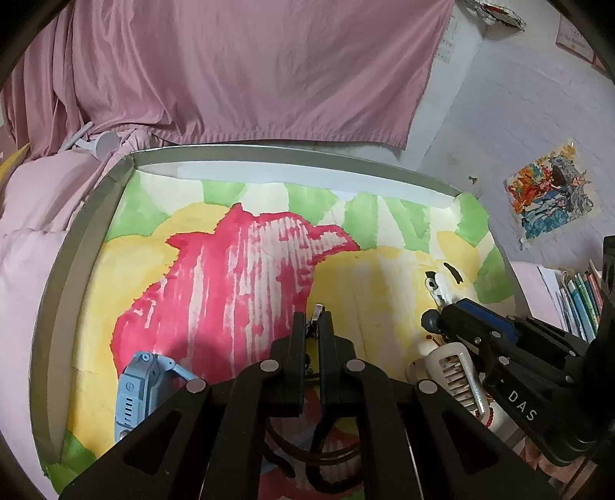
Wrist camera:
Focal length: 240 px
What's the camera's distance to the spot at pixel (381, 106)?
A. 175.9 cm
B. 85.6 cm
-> B. 85.6 cm
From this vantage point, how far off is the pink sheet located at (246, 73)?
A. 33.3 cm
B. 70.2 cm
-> B. 70.2 cm
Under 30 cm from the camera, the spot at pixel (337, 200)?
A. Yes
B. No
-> A. Yes
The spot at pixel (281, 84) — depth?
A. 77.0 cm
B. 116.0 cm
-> A. 77.0 cm
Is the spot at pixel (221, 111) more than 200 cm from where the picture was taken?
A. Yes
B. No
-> B. No
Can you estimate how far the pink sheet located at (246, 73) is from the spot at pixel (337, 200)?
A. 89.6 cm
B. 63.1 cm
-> A. 89.6 cm
